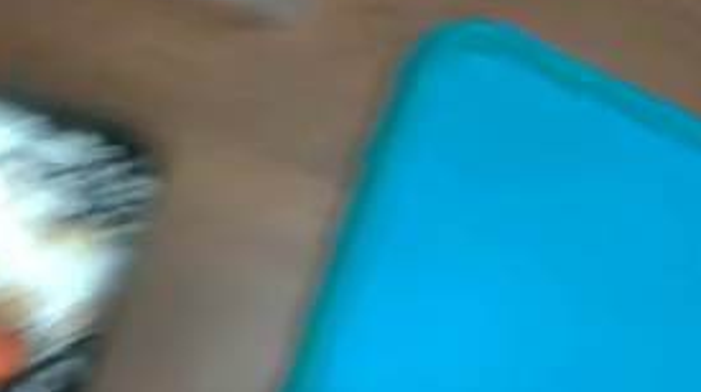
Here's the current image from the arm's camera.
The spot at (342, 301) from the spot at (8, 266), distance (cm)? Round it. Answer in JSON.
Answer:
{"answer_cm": 16}
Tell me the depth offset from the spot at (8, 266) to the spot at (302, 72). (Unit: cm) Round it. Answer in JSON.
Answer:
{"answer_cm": 7}
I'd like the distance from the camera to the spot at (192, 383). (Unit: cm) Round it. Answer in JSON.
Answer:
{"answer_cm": 45}
